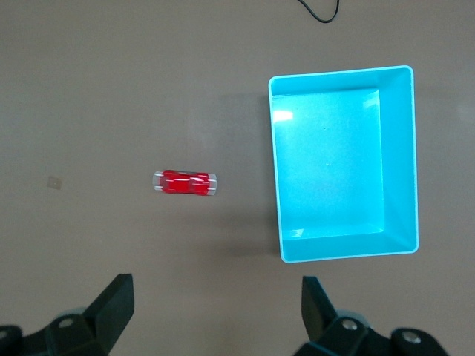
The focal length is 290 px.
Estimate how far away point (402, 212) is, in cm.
53.3
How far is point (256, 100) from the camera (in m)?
0.578
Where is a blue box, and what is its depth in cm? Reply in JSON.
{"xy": [344, 125], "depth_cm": 58.0}
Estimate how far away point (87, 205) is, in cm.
59.9
